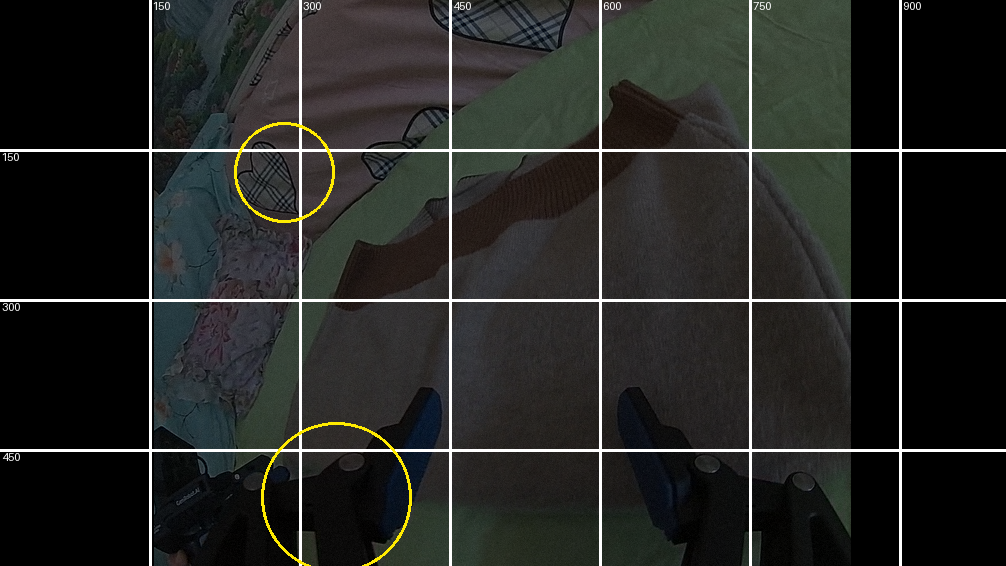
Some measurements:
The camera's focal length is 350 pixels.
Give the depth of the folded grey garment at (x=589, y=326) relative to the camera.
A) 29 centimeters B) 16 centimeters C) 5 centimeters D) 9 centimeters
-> B) 16 centimeters
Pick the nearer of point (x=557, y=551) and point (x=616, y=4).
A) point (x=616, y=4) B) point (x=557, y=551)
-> B) point (x=557, y=551)
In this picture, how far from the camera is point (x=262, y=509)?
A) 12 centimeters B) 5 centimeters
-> B) 5 centimeters
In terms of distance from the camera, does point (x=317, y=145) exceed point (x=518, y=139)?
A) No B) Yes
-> B) Yes
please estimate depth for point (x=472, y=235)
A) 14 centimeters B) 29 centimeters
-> B) 29 centimeters
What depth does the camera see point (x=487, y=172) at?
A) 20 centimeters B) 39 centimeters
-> B) 39 centimeters
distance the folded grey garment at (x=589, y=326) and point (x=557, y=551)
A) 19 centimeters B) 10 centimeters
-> B) 10 centimeters
